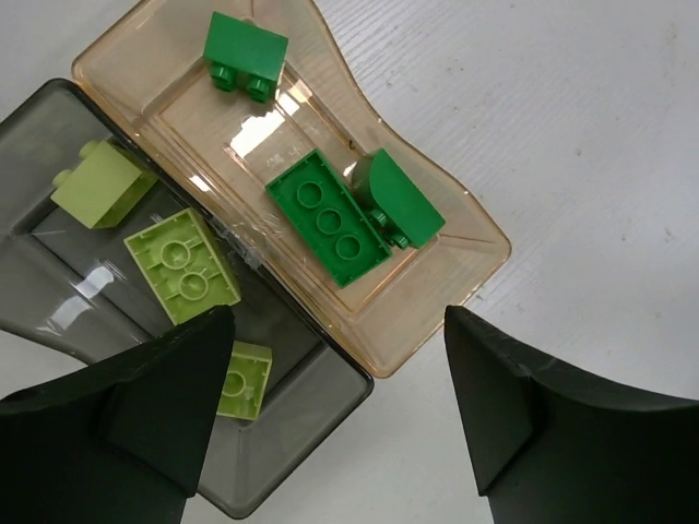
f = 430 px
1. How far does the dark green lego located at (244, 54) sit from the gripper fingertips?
4.5 in
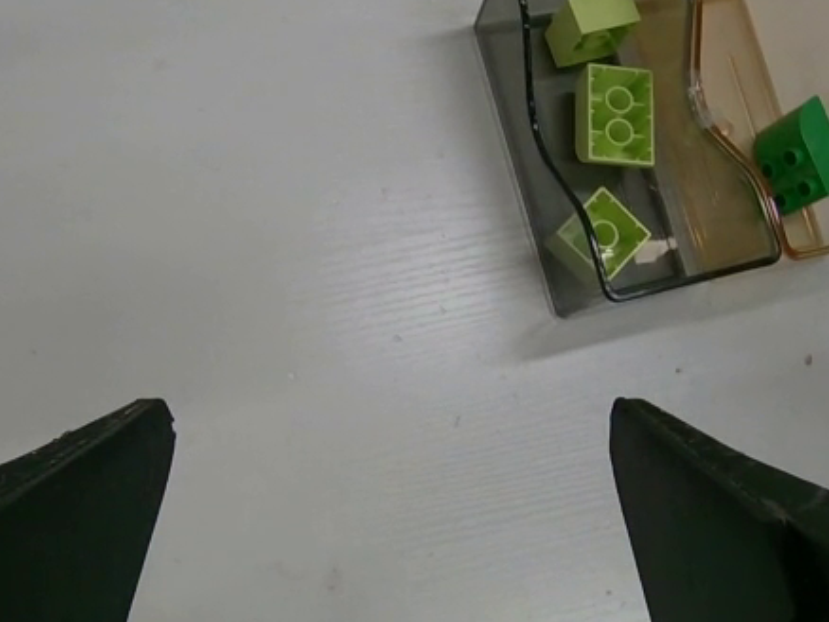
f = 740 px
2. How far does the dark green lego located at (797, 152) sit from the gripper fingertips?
11.3 in
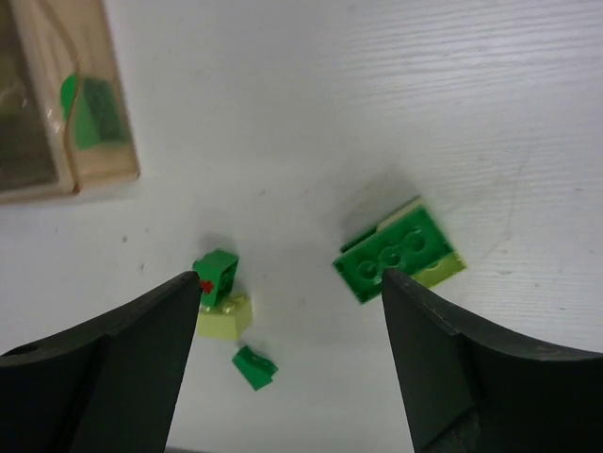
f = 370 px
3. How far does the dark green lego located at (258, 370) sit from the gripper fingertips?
6.5 in
